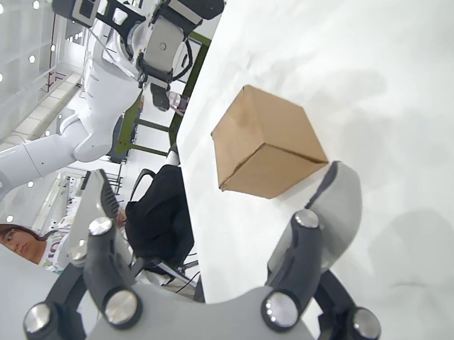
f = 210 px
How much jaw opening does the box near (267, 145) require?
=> Approx. 11.3cm.
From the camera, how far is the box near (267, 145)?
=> Approx. 17.8cm.
